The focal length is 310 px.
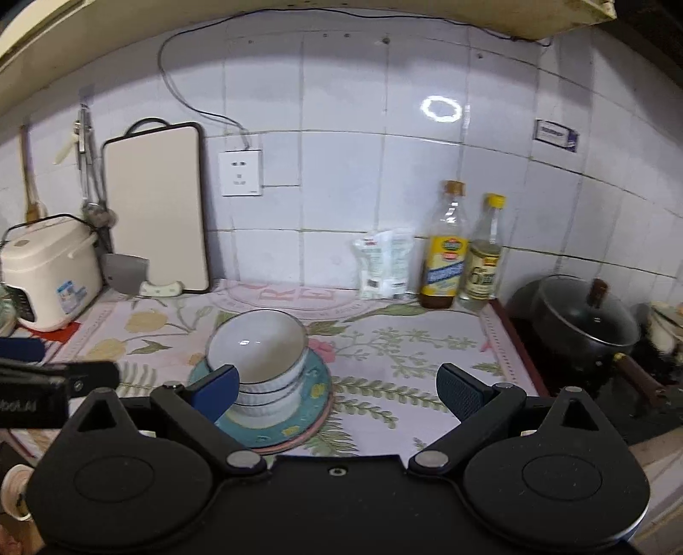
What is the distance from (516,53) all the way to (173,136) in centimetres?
69.5

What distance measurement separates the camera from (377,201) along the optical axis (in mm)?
599

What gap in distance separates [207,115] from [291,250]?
336 millimetres

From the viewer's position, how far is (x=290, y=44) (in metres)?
0.438

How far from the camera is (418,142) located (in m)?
0.527

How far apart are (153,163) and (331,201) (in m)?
0.386

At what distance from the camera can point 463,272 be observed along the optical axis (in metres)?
0.623

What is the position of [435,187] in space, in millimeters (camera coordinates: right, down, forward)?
(192, -210, 572)

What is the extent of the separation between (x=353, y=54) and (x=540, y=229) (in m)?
0.529

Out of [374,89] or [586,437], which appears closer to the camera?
[586,437]

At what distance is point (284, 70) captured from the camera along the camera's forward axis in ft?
1.532

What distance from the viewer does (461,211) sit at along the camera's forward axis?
1.818 feet

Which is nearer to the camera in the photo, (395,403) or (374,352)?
(395,403)

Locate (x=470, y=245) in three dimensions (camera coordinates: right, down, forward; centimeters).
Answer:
(26.8, -10.1, 59.2)

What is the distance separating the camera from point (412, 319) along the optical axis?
24.09 inches

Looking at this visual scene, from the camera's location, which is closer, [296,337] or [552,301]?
[296,337]

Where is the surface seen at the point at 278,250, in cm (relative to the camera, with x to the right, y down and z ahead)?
(-12.2, -9.6, 66.9)

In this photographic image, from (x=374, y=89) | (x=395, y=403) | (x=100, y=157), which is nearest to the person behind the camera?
(x=395, y=403)

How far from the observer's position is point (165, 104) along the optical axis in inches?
19.53

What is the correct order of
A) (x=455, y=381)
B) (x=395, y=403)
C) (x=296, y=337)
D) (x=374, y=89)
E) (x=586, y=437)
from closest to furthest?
(x=586, y=437) < (x=455, y=381) < (x=296, y=337) < (x=395, y=403) < (x=374, y=89)

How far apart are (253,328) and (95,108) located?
66.3 centimetres

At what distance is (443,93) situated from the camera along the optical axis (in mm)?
470

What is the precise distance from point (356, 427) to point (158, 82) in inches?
28.80
